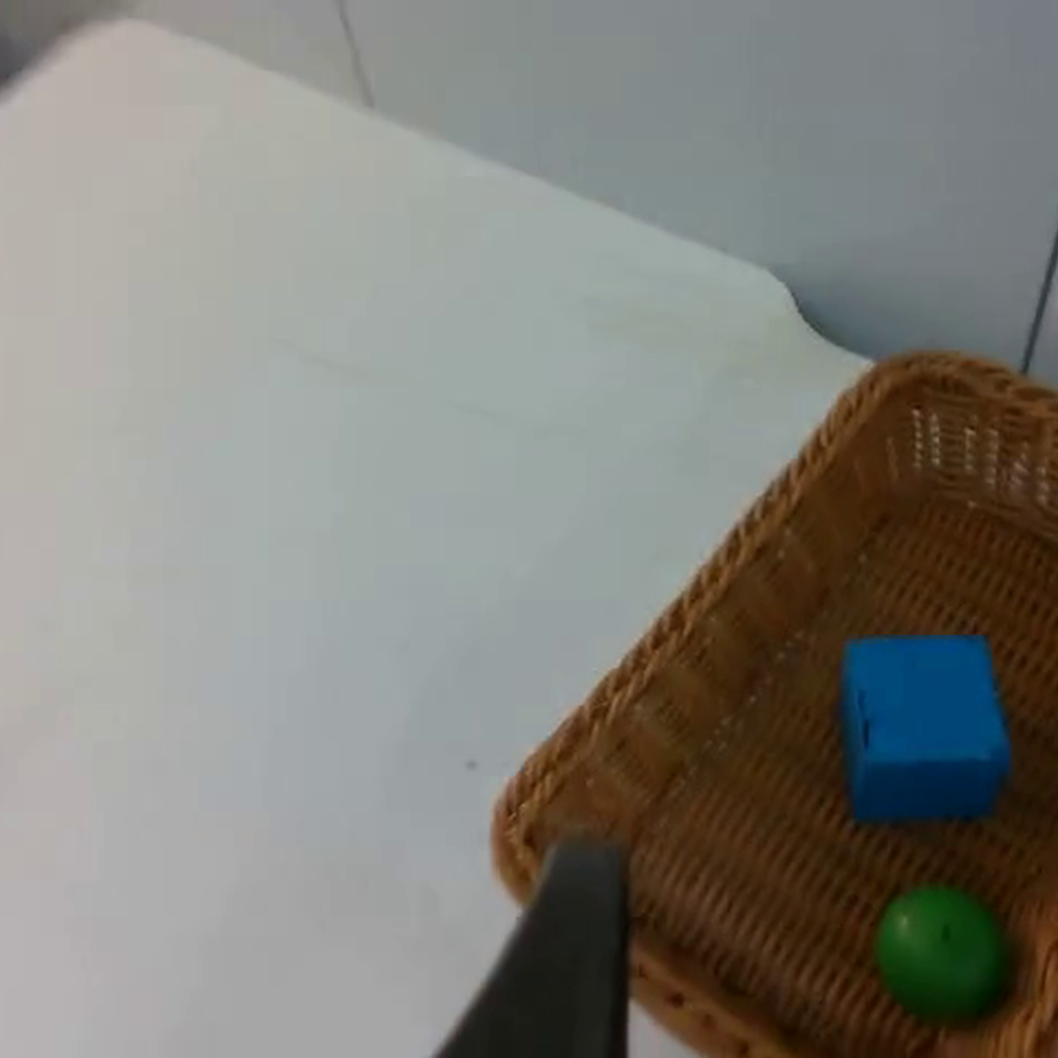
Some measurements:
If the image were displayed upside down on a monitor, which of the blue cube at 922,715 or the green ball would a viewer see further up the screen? the green ball
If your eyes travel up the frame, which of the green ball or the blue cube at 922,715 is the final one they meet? the blue cube
